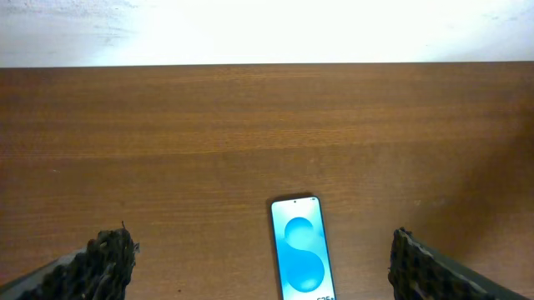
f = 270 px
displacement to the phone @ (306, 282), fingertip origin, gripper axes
right: 5.5 centimeters; down: 26.3 centimeters; forward: 19.0 centimeters
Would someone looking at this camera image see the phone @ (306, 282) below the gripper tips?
yes
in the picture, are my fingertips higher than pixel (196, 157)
no
